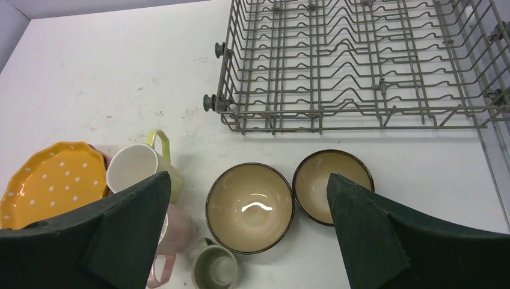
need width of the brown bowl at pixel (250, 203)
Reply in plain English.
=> Measured across, the brown bowl at pixel (250, 203) comes to 127 millimeters.
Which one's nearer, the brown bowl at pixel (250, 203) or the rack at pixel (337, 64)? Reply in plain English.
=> Checking the brown bowl at pixel (250, 203) against the rack at pixel (337, 64), the one with less depth is the brown bowl.
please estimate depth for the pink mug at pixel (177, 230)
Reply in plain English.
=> The image puts the pink mug at pixel (177, 230) at a depth of 367 millimeters.
